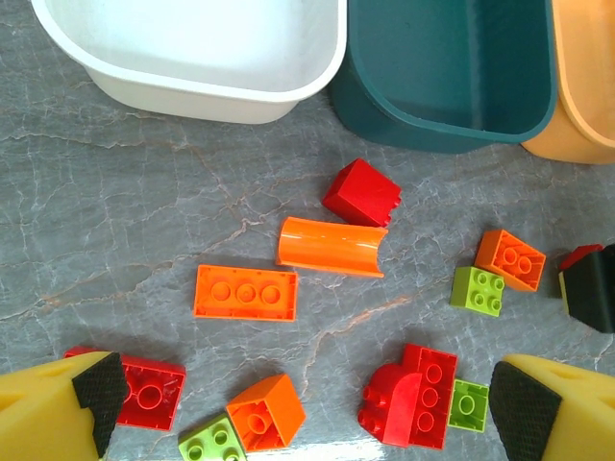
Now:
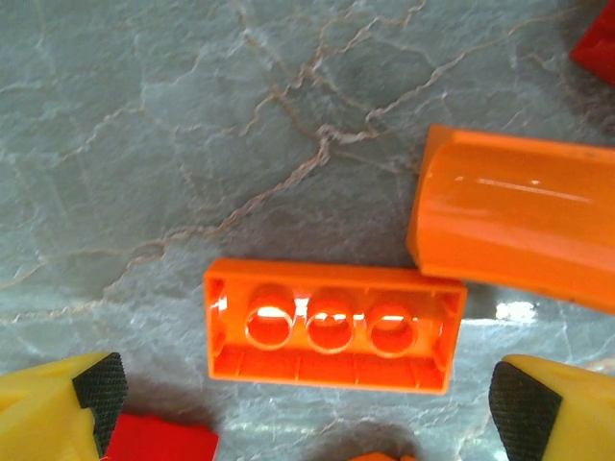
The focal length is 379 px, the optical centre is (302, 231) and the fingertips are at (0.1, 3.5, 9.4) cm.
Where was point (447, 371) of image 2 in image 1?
[294, 310]
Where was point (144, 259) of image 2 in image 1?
[161, 269]
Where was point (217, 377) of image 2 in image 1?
[197, 316]
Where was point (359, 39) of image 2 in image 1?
[257, 192]
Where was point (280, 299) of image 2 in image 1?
[226, 282]
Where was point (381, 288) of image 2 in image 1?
[267, 275]
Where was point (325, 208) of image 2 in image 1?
[243, 249]
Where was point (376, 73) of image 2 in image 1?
[262, 202]
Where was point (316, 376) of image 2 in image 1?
[240, 318]
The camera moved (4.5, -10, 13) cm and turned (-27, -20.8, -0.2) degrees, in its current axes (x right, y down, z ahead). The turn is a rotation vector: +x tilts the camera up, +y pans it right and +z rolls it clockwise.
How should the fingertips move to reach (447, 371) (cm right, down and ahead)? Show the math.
Same point in image 1: (294, 310)
Lens distortion: small
With the camera's turn undone = (294, 310) rotated by (27, 20.8, 0.2) degrees = (441, 125)
Shift in y = 125 − 371 = -246 px
Pixels from centre = 125 − 231 = -106 px
Depth = (focal length × move down − pixels from centre × move ahead) / shift = (379 × (-10) − (-106) × 13) / (-246) = (-3790 − (-1378)) / (-246) = -2412 / (-246) = 9.8 cm
Right of the camera = (x − centre x) × depth / focal length = (447 − 302) × 9.8 / 379 = 3.7 cm
Down from the camera = (y − centre y) × depth / focal length = (371 − 231) × 9.8 / 379 = 3.6 cm
From the fingertips = (right, down, depth) − fingertips = (3.7, 3.6, 9.8) − (0.1, 3.5, 9.4) = (3.6, 0.1, 0.4) cm
Between the fingers? maybe
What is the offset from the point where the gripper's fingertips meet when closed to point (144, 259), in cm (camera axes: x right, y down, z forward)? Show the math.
Same point in image 1: (161, 269)
Lens distortion: small
With the camera's turn undone = (161, 269) rotated by (27, 20.8, 0.2) degrees = (303, 85)
Shift in y = 85 − 259 = -174 px
Pixels from centre = 85 − 231 = -146 px
Depth = (focal length × move down − pixels from centre × move ahead) / shift = (379 × (-10) − (-146) × 13) / (-174) = (-3790 − (-1898)) / (-174) = -1892 / (-174) = 10.9 cm
Right of the camera = (x − centre x) × depth / focal length = (144 − 302) × 10.9 / 379 = -4.5 cm
Down from the camera = (y − centre y) × depth / focal length = (259 − 231) × 10.9 / 379 = 0.8 cm
From the fingertips = (right, down, depth) − fingertips = (-4.5, 0.8, 10.9) − (0.1, 3.5, 9.4) = (-4.6, -2.7, 1.5) cm
Between the fingers? no
